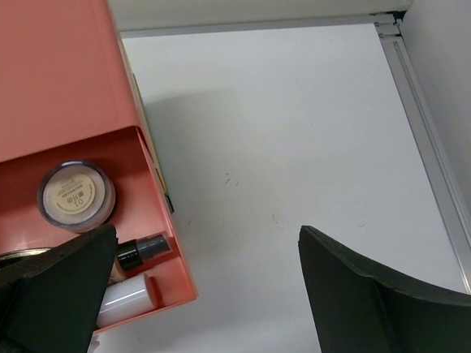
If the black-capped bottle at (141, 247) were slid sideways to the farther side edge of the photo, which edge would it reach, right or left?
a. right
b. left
a
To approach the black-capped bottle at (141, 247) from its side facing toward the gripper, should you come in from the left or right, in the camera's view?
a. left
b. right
b
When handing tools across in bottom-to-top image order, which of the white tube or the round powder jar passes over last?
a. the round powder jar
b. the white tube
a
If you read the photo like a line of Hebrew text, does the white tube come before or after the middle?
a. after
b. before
a
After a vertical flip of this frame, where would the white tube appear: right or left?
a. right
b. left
b
